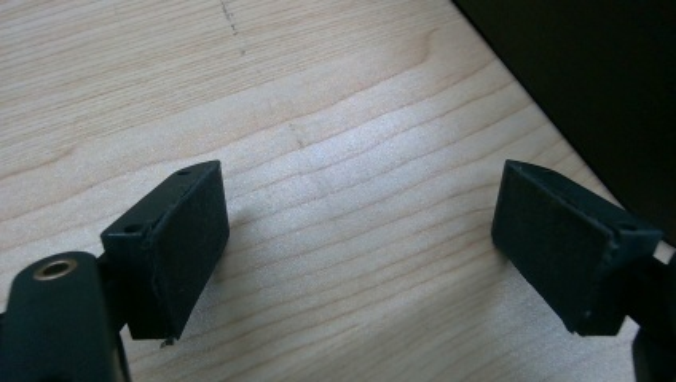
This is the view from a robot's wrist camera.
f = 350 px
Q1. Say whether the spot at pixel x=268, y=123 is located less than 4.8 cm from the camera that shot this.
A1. nope

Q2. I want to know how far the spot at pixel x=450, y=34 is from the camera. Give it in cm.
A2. The spot at pixel x=450, y=34 sits about 13.4 cm away.

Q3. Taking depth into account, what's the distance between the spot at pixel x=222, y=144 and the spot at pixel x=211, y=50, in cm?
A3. Approximately 4.3 cm.

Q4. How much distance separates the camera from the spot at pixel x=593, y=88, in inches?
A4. It's 3.9 in away.

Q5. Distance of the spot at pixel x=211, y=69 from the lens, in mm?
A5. 126 mm.

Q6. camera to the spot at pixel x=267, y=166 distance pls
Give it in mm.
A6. Around 110 mm.

